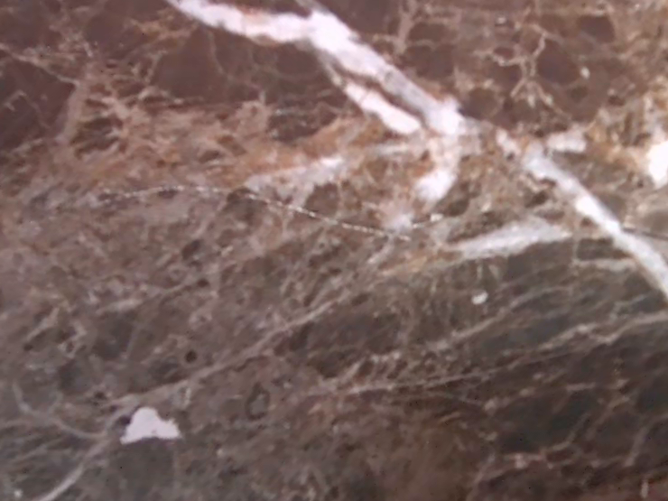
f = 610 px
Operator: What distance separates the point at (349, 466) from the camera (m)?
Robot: About 0.09 m.
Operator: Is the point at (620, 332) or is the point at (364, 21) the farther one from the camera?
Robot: The point at (364, 21).
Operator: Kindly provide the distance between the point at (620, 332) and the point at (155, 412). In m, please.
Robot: About 0.07 m.
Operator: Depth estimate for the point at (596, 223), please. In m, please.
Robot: About 0.09 m.
